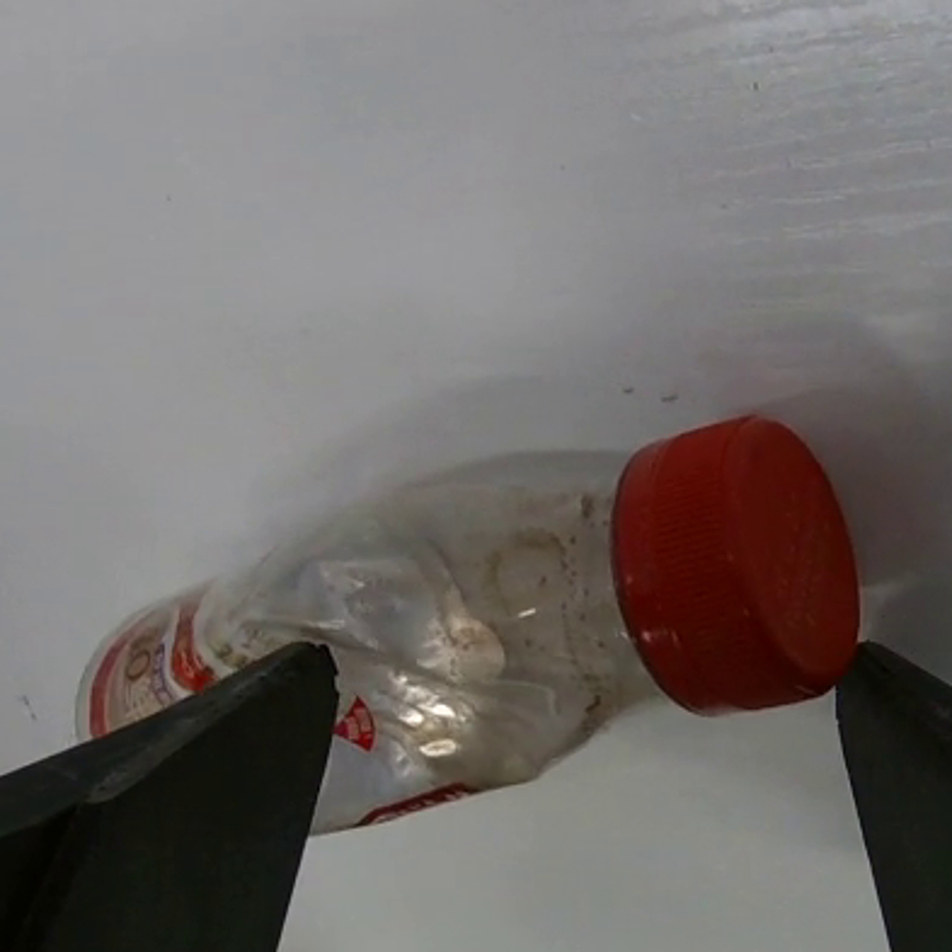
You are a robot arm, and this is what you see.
Locate the red cap with one point. column 732, row 565
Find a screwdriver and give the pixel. There isn't a screwdriver in this view.
